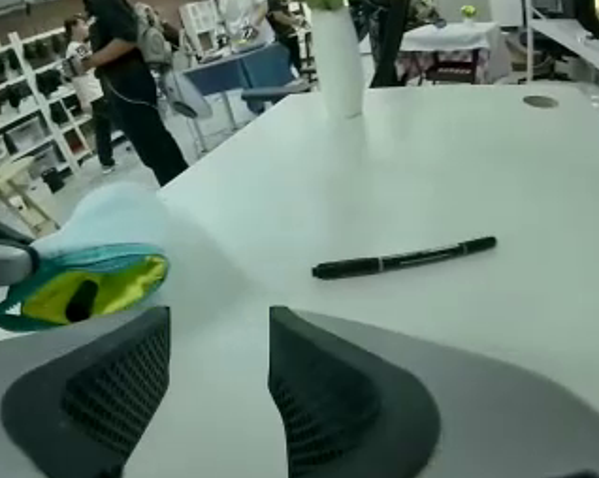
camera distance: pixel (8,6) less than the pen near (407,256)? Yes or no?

No

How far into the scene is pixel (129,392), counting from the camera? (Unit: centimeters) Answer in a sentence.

The distance between the lens and pixel (129,392) is 7.7 cm.

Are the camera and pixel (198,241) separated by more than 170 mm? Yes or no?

Yes

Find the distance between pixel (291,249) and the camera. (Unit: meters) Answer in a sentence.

The camera sees pixel (291,249) at a depth of 0.259 m.

